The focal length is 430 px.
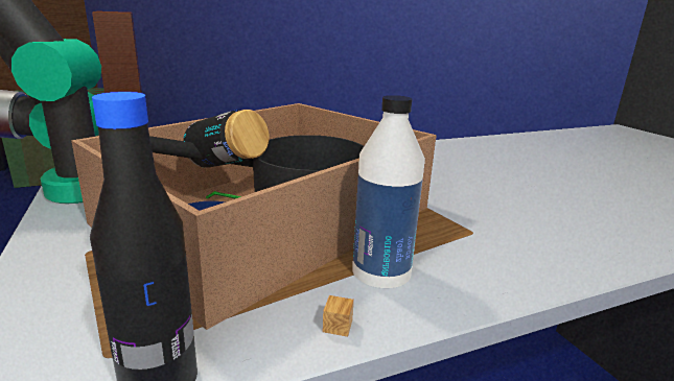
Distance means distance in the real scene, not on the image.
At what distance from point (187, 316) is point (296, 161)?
15.97 inches

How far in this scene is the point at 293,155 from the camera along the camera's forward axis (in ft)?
2.27

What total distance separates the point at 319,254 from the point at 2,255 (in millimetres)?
380

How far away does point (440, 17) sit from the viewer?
2.58m

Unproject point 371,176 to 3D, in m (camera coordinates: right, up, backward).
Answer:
(0.035, 0.014, -0.437)

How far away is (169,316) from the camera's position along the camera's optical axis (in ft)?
1.00

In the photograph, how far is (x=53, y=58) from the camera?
56.5cm

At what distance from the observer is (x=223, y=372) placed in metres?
0.36

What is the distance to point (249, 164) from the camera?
0.59 metres

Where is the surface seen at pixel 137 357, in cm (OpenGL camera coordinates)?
(-14.2, -11.8, -30.4)

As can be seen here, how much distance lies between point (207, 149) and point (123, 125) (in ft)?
1.00

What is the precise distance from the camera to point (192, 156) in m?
0.57

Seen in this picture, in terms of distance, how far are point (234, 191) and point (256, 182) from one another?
0.13 meters

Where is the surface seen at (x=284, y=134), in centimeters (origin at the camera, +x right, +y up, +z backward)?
(-10.0, 10.8, -80.5)

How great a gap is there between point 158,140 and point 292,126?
30.1 cm

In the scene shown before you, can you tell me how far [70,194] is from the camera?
0.63 metres

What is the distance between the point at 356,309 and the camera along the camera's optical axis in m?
0.44

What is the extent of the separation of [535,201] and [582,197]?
0.319 feet
